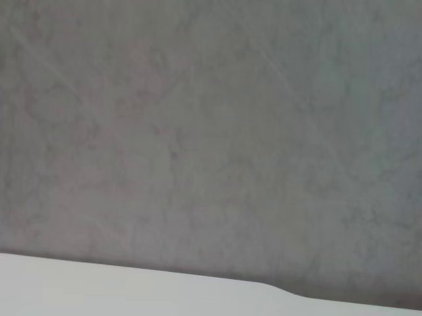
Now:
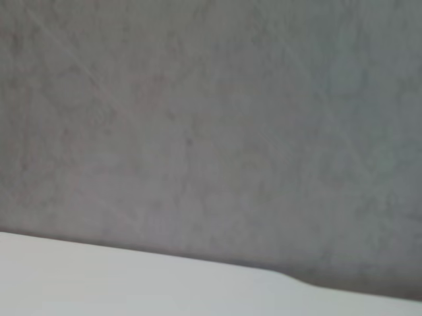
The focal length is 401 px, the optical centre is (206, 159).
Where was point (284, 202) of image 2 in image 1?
[271, 213]
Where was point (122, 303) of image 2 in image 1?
out of view
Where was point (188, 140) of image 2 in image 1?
[174, 154]
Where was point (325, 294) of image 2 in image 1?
[314, 305]
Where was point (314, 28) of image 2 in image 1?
[295, 42]
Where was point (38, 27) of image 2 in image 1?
[21, 46]
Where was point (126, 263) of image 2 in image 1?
[114, 280]
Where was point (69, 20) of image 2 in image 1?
[52, 38]
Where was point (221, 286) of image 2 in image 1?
[210, 301]
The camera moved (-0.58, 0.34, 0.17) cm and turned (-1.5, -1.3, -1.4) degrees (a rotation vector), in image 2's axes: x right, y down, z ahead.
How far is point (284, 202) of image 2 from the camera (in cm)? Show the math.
Match in image 1: (271, 213)
Lens distortion: small
Corrected for the turn = (271, 213) rotated by (1.5, 1.3, 1.4) degrees = (279, 204)
Shift in x = 279 - 284 = -5 px, too small to triangulate
Depth ≈ 52.4 cm
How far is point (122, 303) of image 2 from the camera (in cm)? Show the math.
Match in image 1: out of view, so can't triangulate
Depth ≈ 41.4 cm
